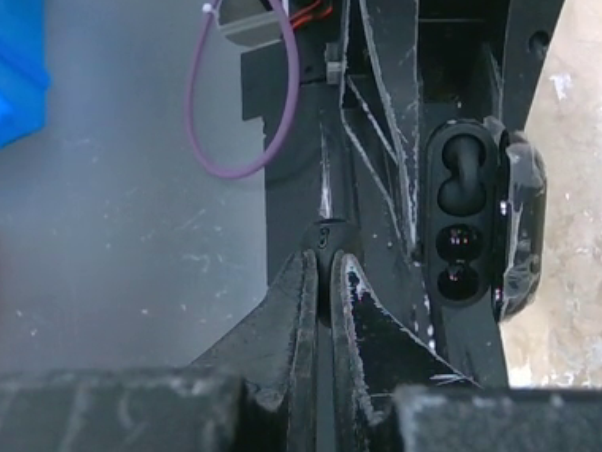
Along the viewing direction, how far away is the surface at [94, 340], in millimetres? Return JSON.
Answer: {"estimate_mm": 483}
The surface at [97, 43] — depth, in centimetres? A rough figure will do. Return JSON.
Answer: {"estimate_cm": 60}
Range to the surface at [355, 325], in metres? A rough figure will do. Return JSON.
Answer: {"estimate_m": 0.09}
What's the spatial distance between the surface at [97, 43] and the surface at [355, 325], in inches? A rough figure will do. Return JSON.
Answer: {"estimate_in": 23}
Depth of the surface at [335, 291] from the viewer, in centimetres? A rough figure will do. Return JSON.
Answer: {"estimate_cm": 11}
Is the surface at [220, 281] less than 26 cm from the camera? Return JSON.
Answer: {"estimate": false}
